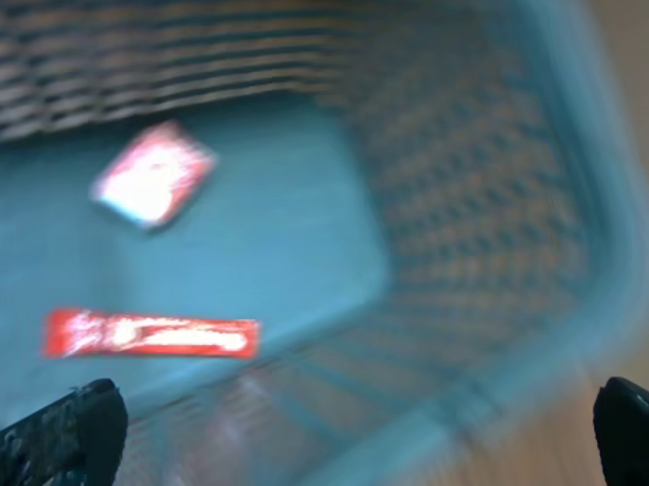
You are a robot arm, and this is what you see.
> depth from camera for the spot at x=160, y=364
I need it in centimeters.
Around 38.9cm.
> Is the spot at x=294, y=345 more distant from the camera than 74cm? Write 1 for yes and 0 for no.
0
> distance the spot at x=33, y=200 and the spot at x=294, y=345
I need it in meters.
Around 0.240m.
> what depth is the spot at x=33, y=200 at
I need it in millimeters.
Around 381mm.
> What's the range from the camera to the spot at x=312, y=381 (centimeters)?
Around 45.4cm.
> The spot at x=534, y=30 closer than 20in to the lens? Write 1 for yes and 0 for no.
1
